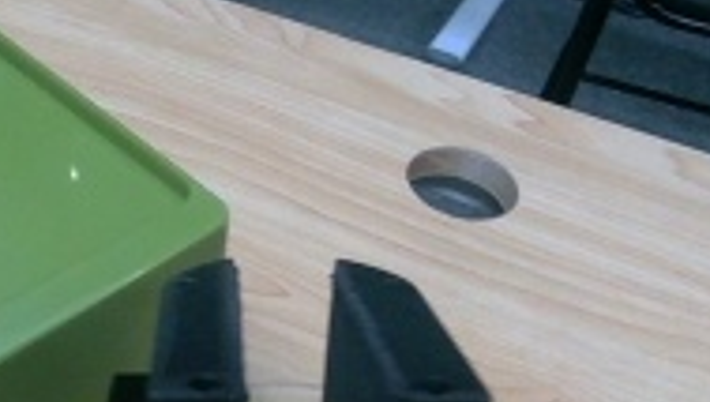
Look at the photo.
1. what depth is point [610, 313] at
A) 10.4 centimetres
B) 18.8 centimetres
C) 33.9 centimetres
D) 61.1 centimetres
C) 33.9 centimetres
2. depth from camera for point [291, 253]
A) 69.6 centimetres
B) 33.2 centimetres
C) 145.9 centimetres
B) 33.2 centimetres
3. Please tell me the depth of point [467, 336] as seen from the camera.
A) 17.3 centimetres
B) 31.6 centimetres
B) 31.6 centimetres
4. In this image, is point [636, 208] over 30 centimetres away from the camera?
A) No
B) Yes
B) Yes
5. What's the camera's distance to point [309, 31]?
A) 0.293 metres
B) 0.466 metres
B) 0.466 metres
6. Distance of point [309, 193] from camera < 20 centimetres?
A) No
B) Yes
A) No
